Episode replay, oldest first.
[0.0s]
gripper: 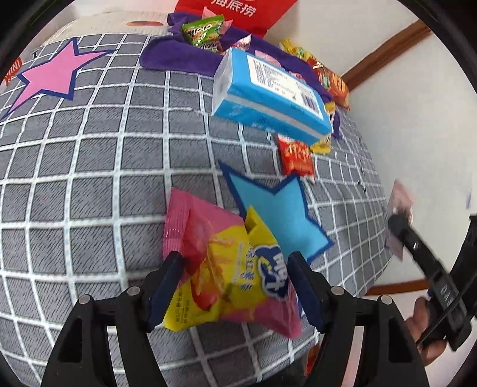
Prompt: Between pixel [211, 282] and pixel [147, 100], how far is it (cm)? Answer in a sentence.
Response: It comes to 18 cm.

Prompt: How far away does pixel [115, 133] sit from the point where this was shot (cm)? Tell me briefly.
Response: Depth: 13 cm.

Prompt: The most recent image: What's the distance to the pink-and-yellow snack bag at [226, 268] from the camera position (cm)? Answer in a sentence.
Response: That's 10 cm.

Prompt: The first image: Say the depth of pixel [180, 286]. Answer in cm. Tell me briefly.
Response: Roughly 10 cm.

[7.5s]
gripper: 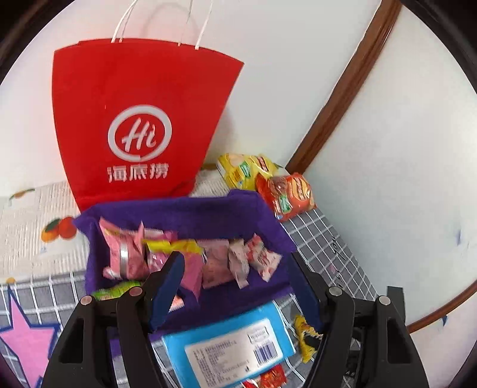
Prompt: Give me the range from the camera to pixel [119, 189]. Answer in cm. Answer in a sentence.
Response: It's about 24 cm away.

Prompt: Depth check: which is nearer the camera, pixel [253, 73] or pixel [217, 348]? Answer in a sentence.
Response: I'd say pixel [217, 348].

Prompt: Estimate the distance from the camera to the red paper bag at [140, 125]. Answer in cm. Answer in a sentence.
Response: I'd say 18 cm.

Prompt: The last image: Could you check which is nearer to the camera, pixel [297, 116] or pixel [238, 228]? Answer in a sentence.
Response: Pixel [238, 228] is the nearer one.

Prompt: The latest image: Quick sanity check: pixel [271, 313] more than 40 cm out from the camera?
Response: no

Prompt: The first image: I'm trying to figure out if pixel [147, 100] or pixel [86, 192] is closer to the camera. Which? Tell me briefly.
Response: Pixel [86, 192], I think.

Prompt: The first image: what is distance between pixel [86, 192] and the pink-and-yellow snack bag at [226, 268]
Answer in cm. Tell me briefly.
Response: ~12 cm

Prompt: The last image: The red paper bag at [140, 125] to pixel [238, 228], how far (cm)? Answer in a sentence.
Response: The distance is about 25 cm.

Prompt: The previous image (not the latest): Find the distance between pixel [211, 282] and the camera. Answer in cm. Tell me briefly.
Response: 10 cm, roughly.

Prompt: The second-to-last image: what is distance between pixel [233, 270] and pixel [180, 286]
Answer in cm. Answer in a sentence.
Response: I'd say 4 cm.

